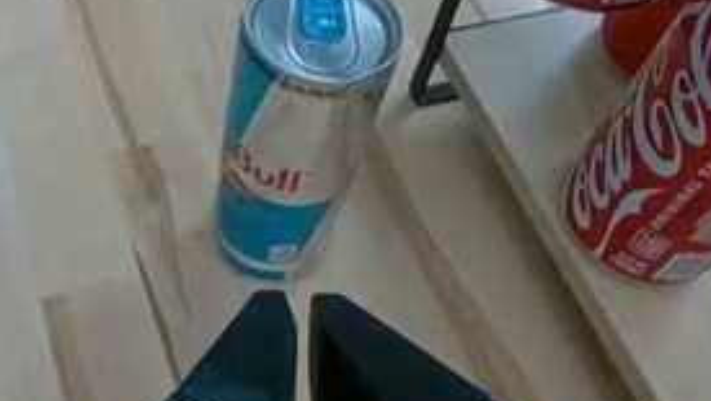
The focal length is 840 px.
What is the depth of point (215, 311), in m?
0.356
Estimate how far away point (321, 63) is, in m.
0.261
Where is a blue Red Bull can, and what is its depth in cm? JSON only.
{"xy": [314, 58], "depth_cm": 26.2}
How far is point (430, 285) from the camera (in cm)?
37.2
